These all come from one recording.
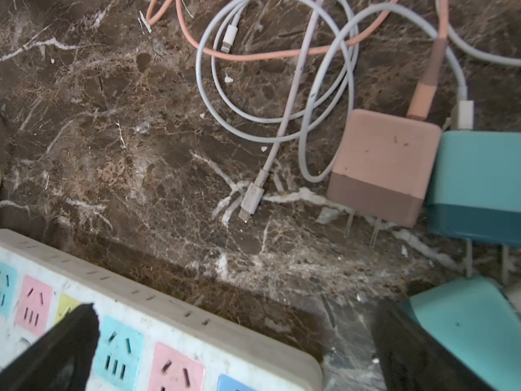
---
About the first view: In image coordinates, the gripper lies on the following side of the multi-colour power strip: right.
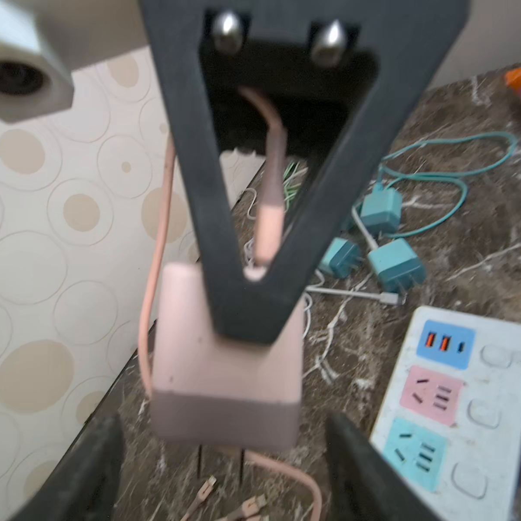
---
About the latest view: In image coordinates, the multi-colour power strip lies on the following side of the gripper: right.
